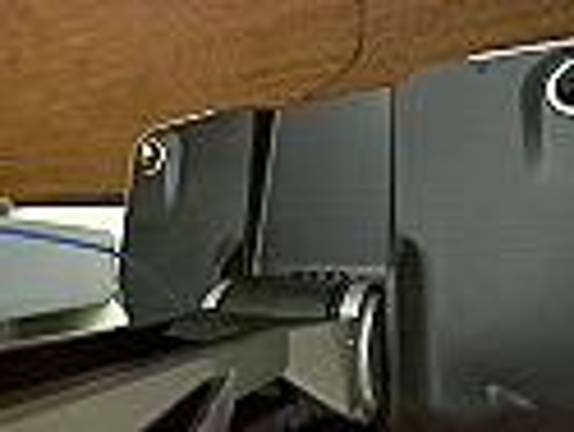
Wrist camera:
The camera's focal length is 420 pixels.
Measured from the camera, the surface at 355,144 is 52 cm away.
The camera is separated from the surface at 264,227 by 54 cm.
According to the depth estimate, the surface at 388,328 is 40 cm from the camera.
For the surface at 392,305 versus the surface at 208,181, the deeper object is the surface at 208,181.
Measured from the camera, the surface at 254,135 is 56 cm away.
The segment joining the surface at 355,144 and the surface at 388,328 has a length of 23 cm.
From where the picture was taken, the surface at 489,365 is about 38 cm away.
